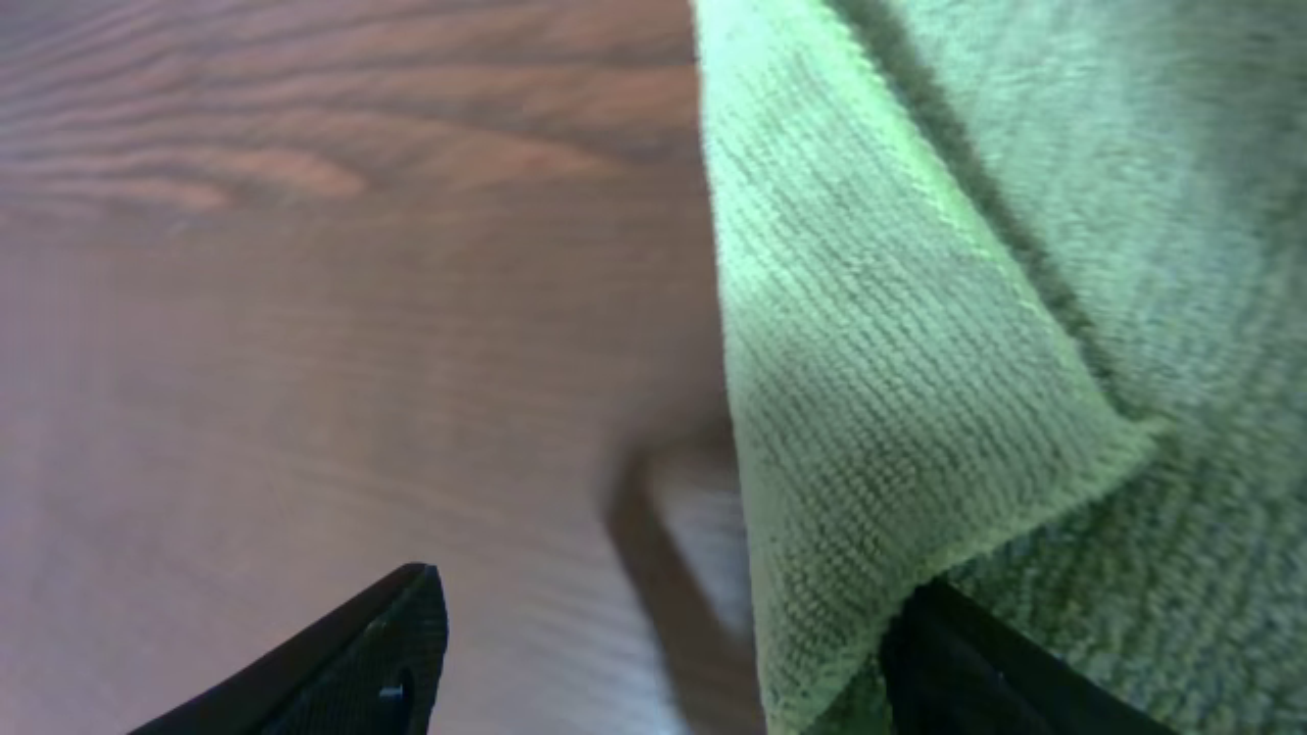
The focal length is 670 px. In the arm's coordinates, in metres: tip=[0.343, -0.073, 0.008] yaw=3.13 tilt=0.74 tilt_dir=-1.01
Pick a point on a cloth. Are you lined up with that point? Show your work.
Cloth: at (1009, 166)
Spot straight below the gripper: (703, 583)
Offset right in the image ~ 0.049 m
Offset up in the image ~ 0.064 m
Image right, in the arm's axes = (cos(yaw), sin(yaw)) = (cos(3.13), sin(3.13)) = (-1.000, 0.012)
Image up, in the arm's axes = (-sin(yaw), cos(yaw)) = (-0.012, -1.000)
Move = offset right * image right + offset up * image up = 0.049 * (-1.000, 0.012) + 0.064 * (-0.012, -1.000) = (-0.050, -0.063) m
Goal = tip + move = (0.343, -0.073) + (-0.050, -0.063) = (0.293, -0.136) m
Distance to move = sqrt((-0.050)**2 + (-0.063)**2) = 0.080 m
Lined up (within 0.02 m)? 0.080 >= 0.02, so no
